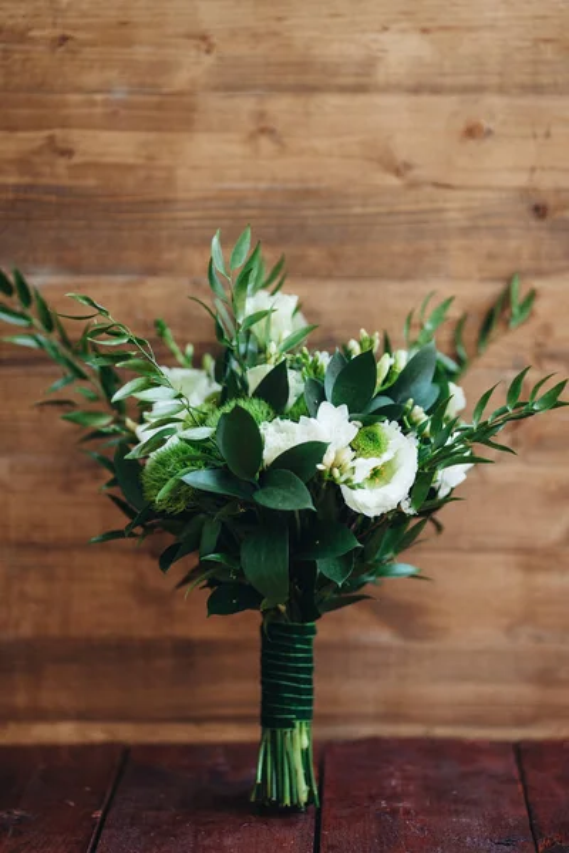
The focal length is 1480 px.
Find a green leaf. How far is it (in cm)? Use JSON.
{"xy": [241, 442], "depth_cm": 108.3}
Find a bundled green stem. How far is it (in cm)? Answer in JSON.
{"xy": [286, 717], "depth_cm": 120.4}
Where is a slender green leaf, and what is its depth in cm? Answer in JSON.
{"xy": [268, 562], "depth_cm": 110.2}
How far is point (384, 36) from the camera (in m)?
1.335
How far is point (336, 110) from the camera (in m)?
1.344
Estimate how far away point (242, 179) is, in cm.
135.1
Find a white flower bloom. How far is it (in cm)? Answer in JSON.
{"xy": [309, 431], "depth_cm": 110.2}
